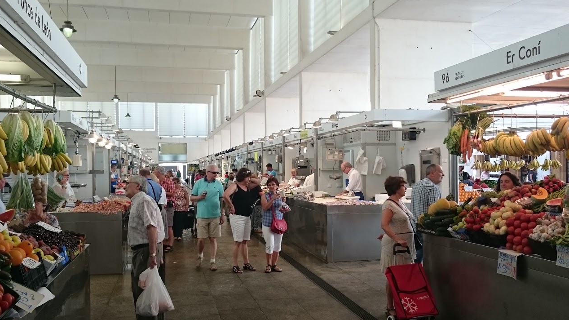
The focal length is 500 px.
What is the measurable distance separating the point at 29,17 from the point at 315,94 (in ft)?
34.8

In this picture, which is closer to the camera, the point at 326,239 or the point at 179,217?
the point at 326,239

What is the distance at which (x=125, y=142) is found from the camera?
18985 mm

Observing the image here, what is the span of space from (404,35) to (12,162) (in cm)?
741

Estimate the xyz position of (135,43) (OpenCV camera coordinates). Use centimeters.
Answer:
(-507, -394, 1690)

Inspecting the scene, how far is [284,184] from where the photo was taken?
1357 cm

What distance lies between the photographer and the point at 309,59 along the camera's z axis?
12.6 metres

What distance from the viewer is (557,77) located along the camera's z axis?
4.66 m

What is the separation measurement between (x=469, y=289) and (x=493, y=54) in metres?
2.39

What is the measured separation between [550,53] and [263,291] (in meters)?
4.54

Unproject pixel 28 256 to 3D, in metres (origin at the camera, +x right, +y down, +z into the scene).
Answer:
(-1.65, 0.62, 3.17)

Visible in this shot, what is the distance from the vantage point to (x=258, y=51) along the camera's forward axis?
19381mm

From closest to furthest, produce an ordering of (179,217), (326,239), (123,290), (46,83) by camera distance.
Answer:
(46,83), (123,290), (326,239), (179,217)

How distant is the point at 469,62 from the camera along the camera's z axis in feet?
18.0

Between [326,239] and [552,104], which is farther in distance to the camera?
[552,104]

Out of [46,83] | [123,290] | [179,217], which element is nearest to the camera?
[46,83]

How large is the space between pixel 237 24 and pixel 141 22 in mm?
3625

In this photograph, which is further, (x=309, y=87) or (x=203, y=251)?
(x=309, y=87)

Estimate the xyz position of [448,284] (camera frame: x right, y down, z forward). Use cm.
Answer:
(170, 129, 513)

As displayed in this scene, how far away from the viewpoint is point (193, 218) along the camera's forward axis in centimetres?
1260

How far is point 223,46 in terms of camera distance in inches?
721

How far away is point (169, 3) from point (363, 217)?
27.1 ft

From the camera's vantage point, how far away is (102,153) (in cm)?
1354
